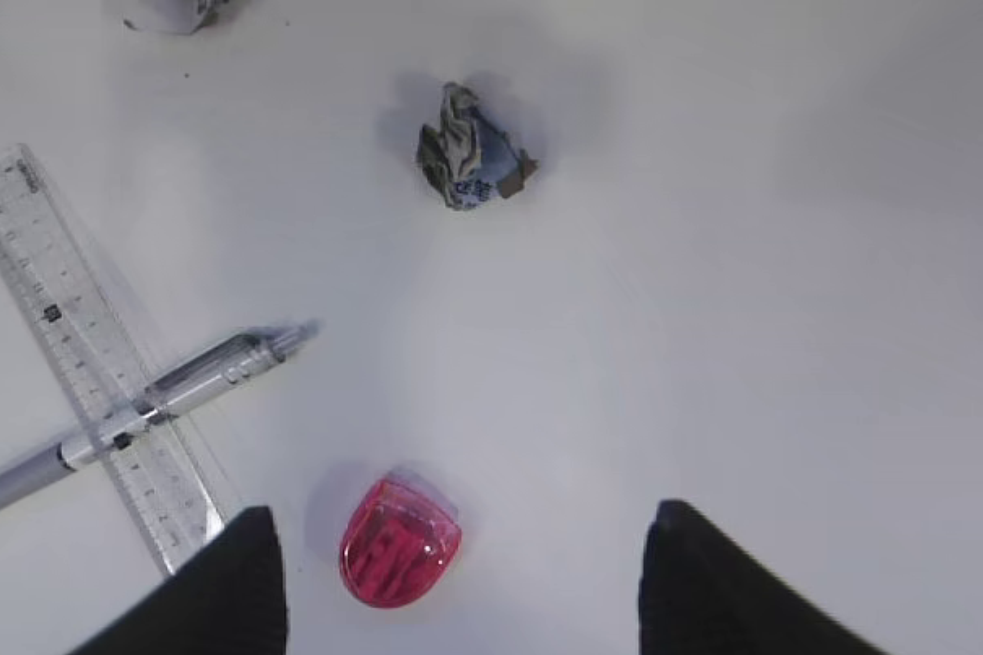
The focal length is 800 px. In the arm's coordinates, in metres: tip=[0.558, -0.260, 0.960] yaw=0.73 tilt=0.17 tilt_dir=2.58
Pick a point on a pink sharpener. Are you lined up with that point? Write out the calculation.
Pink sharpener: pixel (400, 561)
Spot straight below the gripper: (471, 310)
Offset right in the image ≈ -0.024 m
Offset up in the image ≈ -0.085 m
Image right, in the arm's axes = (cos(yaw), sin(yaw)) = (cos(0.73), sin(0.73)) = (0.745, 0.667)
Image up, in the arm's axes = (-sin(yaw), cos(yaw)) = (-0.667, 0.745)
Move = offset right × image right + offset up × image up = -0.024 × (0.745, 0.667) + (-0.085) × (-0.667, 0.745) = (0.039, -0.079) m
Target = tip + move = (0.558, -0.260) + (0.039, -0.079) = (0.597, -0.339) m
Length of the move = √(0.039² + (-0.079)²) = 0.088 m
Lined up (within 0.02 m)? 0.088 ≥ 0.02, so no
